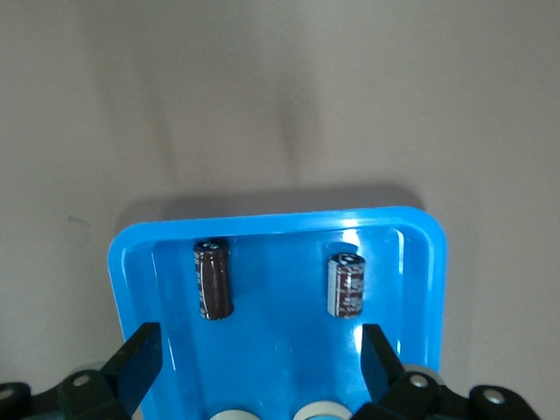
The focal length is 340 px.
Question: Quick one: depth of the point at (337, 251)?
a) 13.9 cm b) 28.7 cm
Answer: b

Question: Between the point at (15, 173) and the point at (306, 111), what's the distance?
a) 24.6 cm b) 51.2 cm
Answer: a

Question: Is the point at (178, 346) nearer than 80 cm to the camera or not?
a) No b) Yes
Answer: b

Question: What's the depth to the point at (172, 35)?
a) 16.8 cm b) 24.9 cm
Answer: b

